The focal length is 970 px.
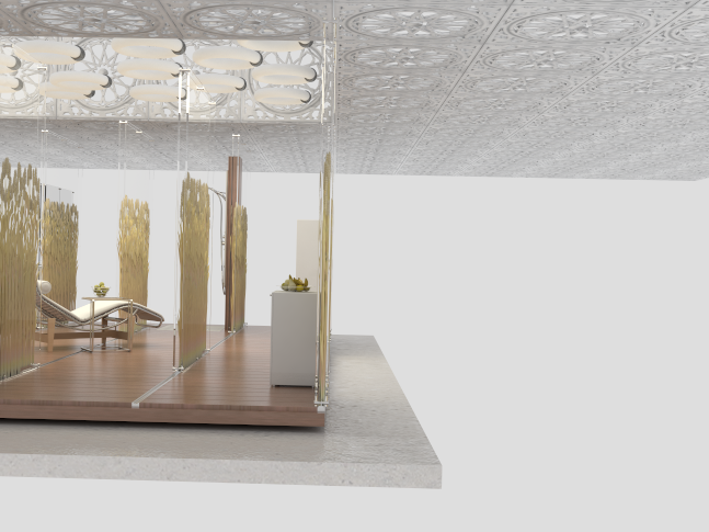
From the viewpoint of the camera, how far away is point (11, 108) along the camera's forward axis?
739cm

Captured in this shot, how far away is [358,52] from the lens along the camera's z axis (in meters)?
8.47

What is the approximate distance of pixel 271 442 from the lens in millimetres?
6085

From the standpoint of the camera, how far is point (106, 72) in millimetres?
12810

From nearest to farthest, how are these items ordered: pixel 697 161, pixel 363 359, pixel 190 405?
pixel 190 405, pixel 363 359, pixel 697 161

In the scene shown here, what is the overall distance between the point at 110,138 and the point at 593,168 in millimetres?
8773

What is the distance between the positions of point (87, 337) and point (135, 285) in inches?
80.1

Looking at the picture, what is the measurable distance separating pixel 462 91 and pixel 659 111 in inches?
104

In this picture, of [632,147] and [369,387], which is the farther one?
[632,147]

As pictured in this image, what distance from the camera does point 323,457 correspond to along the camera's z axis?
5661 mm

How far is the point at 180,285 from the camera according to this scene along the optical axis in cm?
833

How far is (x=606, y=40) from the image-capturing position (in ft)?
25.8

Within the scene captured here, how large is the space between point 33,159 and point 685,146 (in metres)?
10.1

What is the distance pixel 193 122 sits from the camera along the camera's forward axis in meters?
8.52

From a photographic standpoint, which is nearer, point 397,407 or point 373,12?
point 373,12

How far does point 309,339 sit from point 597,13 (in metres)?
3.19

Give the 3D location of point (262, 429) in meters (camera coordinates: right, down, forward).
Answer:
(-0.62, 1.10, 6.55)

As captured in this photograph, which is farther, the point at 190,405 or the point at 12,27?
the point at 12,27

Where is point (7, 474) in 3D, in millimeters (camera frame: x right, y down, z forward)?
(-1995, 1197, 5497)

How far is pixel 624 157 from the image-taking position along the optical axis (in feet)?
53.1

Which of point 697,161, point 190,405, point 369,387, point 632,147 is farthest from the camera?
point 697,161

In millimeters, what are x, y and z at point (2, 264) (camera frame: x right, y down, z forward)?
(-2677, -8, 7277)

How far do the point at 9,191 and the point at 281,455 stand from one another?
10.8 ft
